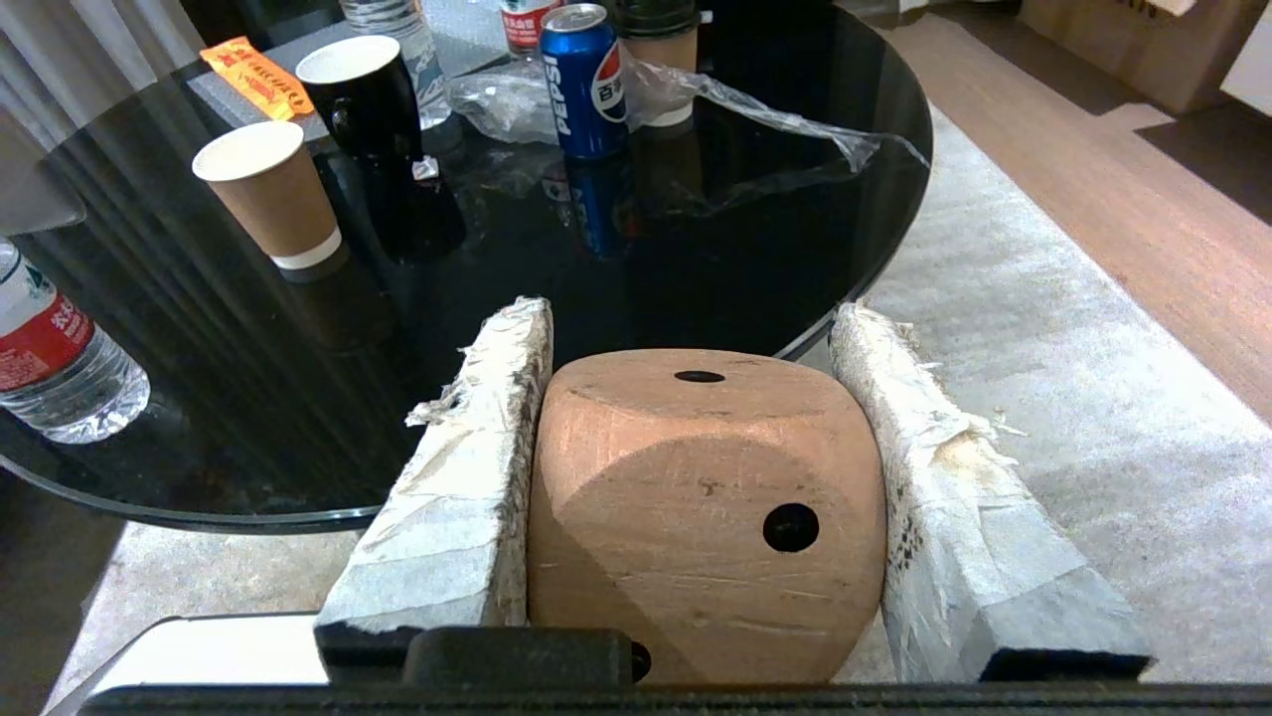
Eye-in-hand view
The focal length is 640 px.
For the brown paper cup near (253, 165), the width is 7.1 cm.
